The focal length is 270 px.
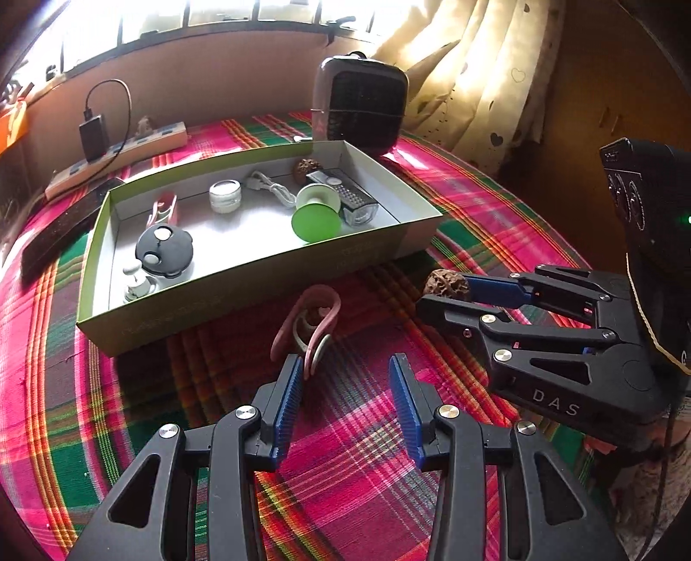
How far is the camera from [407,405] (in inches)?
3.28

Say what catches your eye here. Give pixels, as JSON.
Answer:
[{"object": "white cable", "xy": [273, 188]}]

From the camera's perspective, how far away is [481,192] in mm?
325

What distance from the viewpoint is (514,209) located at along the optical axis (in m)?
0.32

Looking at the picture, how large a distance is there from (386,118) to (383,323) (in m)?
0.26

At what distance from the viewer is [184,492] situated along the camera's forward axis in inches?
1.90

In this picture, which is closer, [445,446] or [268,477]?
[445,446]

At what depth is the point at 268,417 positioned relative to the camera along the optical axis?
0.247 ft

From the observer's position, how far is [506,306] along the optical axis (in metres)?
0.14

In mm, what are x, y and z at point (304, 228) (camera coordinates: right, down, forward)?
(-28, -44, 177)

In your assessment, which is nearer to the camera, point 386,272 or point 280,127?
point 386,272

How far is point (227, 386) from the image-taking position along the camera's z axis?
4.58 inches

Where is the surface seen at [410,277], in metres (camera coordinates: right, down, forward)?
(0.046, -0.011, 0.185)

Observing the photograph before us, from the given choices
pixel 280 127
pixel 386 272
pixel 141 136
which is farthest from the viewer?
pixel 280 127

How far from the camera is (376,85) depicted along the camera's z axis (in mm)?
239

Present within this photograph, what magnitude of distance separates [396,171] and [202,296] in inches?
10.92

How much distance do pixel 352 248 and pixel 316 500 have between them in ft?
0.44

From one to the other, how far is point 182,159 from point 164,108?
0.24 metres
